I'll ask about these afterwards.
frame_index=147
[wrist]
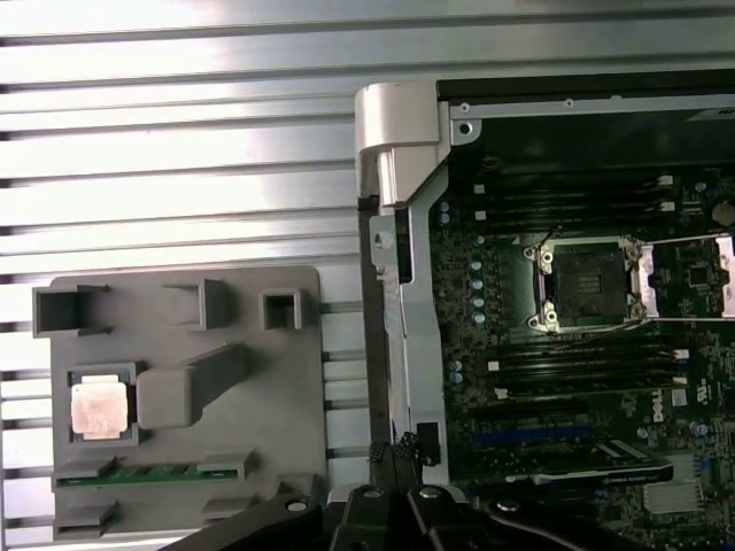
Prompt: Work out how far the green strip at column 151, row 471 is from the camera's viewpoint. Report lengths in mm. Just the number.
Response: 352

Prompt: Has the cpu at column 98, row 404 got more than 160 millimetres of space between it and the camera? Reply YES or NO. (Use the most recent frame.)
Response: YES

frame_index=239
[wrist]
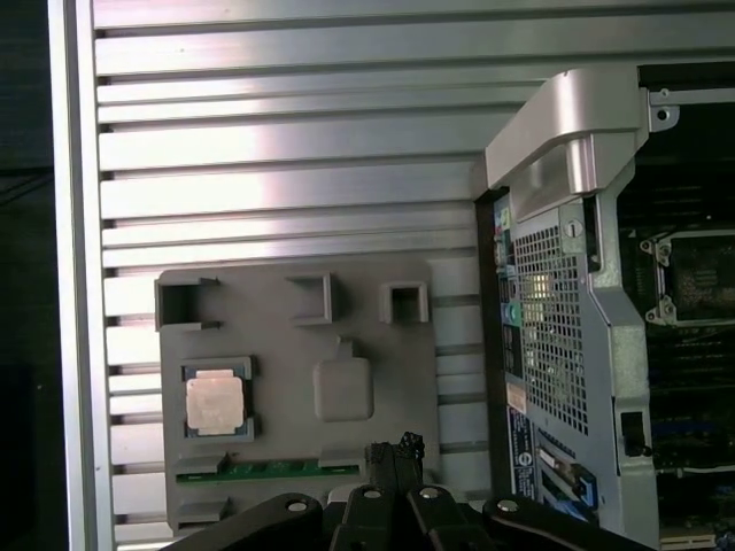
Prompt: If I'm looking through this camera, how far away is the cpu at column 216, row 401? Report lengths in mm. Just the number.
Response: 345

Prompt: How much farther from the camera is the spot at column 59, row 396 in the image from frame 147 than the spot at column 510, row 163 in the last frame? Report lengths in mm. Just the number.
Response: 92

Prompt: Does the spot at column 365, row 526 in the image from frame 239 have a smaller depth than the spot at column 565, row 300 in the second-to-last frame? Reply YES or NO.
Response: YES

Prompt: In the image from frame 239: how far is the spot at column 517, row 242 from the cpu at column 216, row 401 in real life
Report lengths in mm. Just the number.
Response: 250

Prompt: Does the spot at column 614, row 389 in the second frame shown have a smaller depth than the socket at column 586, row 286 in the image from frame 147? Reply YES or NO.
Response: YES

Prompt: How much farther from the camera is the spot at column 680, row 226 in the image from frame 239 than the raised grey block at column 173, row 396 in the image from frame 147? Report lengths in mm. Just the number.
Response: 127

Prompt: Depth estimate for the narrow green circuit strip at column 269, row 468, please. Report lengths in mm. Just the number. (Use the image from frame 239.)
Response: 345

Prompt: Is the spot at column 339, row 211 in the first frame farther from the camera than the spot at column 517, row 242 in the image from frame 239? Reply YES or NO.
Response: YES

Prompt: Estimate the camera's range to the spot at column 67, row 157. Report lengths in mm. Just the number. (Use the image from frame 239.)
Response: 369

